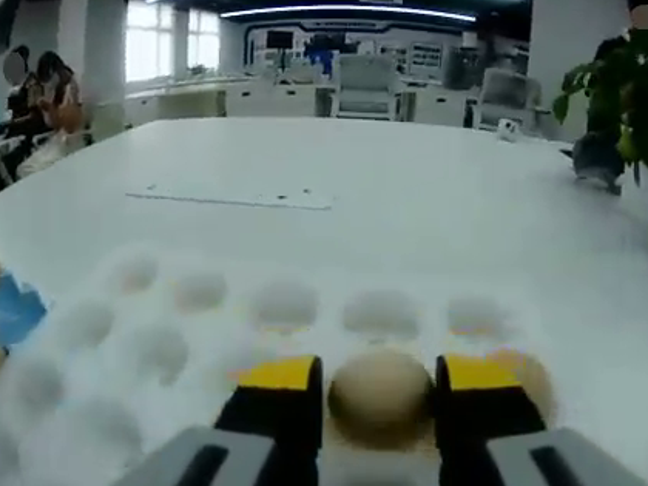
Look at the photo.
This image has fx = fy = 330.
The camera's distance to the brown egg at column 378, row 397 comes out to 0.095 m.
The white tray at column 198, row 289 is at a depth of 0.184 m.
The vector from the brown egg at column 378, row 397 to the white tray at column 198, row 289 has a length of 0.129 m.
Measured from the camera, the flat sheet at column 227, row 196 is 0.380 m away.
